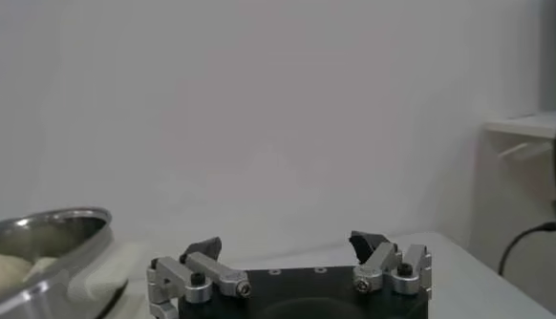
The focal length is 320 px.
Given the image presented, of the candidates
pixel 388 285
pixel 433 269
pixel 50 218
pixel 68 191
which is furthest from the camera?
pixel 68 191

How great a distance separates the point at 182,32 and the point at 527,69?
0.669 meters

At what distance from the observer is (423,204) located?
0.674 meters

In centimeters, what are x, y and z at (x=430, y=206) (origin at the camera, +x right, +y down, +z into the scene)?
(32.5, 10.1, 67.6)

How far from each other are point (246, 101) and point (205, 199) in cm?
21.4

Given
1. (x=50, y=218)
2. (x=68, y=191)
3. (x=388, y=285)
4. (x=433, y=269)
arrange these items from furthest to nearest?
(x=68, y=191), (x=433, y=269), (x=50, y=218), (x=388, y=285)

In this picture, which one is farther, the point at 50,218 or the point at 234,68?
the point at 234,68

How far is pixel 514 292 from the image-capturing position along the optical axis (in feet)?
1.507

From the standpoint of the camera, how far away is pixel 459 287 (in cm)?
48.9

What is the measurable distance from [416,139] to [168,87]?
0.499 meters

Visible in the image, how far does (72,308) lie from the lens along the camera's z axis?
26.1cm

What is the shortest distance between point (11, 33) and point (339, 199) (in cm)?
68.8

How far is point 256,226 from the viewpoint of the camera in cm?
66.2

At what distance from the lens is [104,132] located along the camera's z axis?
597mm

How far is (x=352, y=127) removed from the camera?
633mm

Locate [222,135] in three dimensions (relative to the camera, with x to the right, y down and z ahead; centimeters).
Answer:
(-11.0, -4.8, 61.8)

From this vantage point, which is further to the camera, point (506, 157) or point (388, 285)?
point (506, 157)

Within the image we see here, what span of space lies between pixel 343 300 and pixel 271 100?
1.656 feet

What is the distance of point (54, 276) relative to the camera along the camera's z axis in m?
0.251

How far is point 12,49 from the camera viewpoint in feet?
1.825

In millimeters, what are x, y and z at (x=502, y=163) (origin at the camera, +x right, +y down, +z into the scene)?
(461, 9, 653)

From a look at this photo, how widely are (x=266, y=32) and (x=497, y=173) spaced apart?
55.1cm

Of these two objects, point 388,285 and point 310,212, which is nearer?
point 388,285
